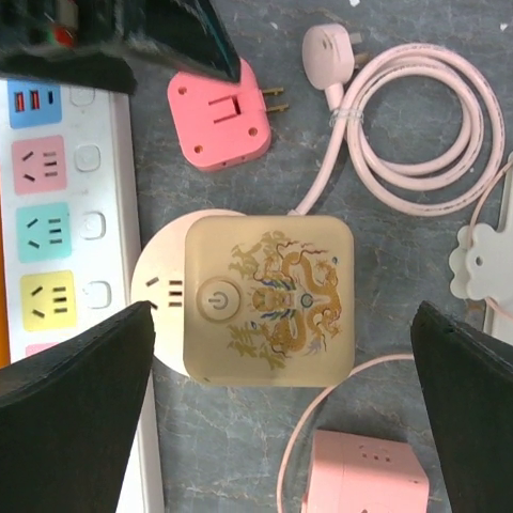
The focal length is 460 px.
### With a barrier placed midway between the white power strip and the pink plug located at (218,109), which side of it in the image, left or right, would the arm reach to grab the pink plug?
Right

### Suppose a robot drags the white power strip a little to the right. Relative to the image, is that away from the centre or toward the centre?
Toward the centre

